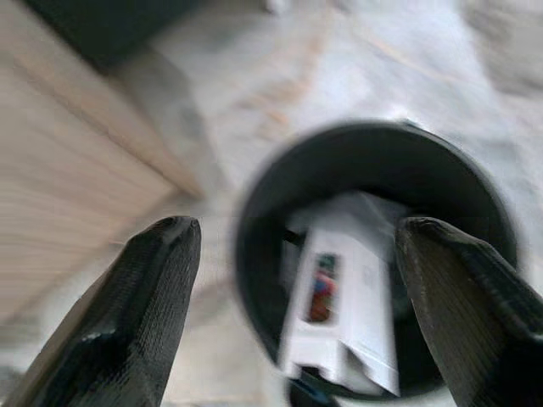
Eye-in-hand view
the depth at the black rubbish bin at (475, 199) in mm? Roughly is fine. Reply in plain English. Maybe 350 millimetres.
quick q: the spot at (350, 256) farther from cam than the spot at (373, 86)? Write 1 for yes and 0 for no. 0
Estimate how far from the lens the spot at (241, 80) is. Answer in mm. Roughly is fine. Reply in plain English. The spot at (241, 80) sits about 766 millimetres away.
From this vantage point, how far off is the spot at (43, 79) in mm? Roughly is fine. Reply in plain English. Depth: 309 millimetres.
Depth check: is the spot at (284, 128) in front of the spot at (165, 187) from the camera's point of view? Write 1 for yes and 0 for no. 0
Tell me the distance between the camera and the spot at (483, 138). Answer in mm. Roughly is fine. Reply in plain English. The spot at (483, 138) sits about 616 millimetres away.
